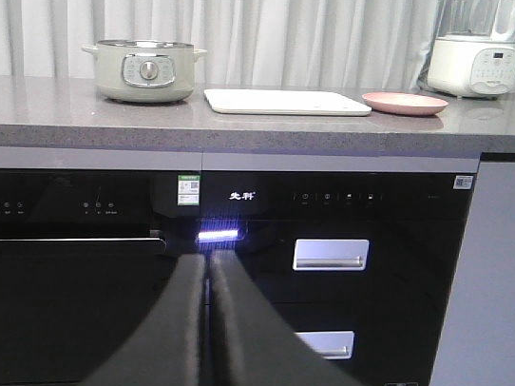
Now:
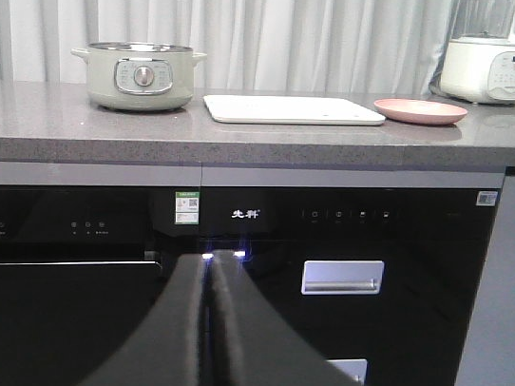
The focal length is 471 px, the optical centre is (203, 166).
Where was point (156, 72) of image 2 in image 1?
[160, 67]
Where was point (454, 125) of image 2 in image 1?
[436, 115]
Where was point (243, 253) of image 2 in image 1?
[240, 232]
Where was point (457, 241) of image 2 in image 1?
[436, 222]
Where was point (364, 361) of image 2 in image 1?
[351, 333]
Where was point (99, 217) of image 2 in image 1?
[108, 198]
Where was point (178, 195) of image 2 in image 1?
[180, 178]
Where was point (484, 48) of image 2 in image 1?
[467, 45]
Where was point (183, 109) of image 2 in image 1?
[185, 102]
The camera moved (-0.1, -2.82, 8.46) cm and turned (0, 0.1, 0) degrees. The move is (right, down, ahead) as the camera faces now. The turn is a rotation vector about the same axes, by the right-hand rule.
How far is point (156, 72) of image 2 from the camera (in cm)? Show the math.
In image 1: (160, 67)
Lens distortion: small
Without the rotation = (160, 67) rotated by (0, -0.1, 0) degrees = (159, 67)
Parallax in y = 67 − 72 = -5 px, too small to triangulate
Depth by eye ≈ 97.5 cm
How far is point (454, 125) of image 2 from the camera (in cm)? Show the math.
In image 1: (436, 115)
Lens distortion: small
Without the rotation = (436, 115) rotated by (0, -0.1, 0) degrees = (435, 115)
Parallax in x = 435 − 454 = -19 px
Pixels from centre = 435 − 203 = 232 px
Depth = (focal length × move right − pixels from centre × move ahead) / parallax = (471 × (-0.1) − 232 × 8.46) / (-19) = (-47.1 − 1962.72) / (-19) = -2009.82 / (-19) = 105.8 cm
